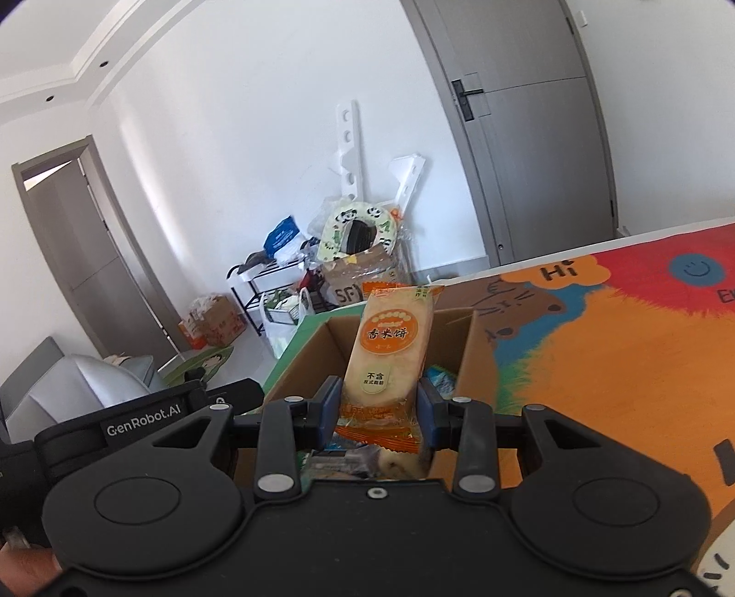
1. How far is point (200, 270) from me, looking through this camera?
234.4 centimeters.
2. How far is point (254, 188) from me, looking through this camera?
193.4 centimeters.
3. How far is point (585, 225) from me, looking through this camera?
167.2 centimeters.
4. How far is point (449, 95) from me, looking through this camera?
148.0 centimeters.
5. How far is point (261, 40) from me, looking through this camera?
143.4 centimeters.
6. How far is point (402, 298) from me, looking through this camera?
16.8 centimeters.
